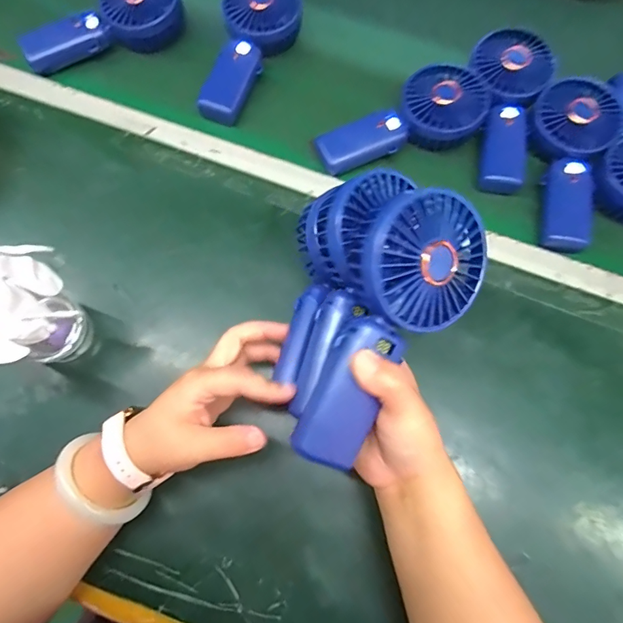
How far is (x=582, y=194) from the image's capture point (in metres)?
0.43

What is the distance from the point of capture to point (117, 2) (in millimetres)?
479

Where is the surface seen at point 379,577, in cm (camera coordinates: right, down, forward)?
(5.6, 21.6, 35.1)

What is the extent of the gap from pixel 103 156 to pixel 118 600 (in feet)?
1.37

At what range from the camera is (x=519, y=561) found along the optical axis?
359 mm

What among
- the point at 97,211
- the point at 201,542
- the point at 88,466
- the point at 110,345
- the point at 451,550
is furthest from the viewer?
the point at 97,211

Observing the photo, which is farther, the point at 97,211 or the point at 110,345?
the point at 97,211

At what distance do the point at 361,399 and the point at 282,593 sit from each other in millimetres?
199

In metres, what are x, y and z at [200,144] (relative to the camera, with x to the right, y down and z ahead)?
(-0.121, -0.182, 0.470)

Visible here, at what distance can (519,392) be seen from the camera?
38.5 centimetres

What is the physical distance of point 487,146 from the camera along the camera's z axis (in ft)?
1.48

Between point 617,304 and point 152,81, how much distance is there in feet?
1.81

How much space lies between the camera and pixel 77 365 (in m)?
0.40

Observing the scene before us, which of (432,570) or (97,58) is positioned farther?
(97,58)

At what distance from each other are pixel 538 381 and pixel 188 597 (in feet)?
1.14

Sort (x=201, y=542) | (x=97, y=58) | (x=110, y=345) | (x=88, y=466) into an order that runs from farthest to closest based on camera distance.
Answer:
(x=97, y=58) > (x=110, y=345) > (x=201, y=542) > (x=88, y=466)

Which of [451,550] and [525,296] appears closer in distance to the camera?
[451,550]

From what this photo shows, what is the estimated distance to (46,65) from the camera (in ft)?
1.60

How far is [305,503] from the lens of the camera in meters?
0.37

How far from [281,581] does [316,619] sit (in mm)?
39

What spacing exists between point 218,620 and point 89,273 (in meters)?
0.33

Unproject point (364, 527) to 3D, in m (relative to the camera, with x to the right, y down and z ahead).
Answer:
(0.044, 0.181, 0.362)

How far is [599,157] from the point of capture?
0.43 m
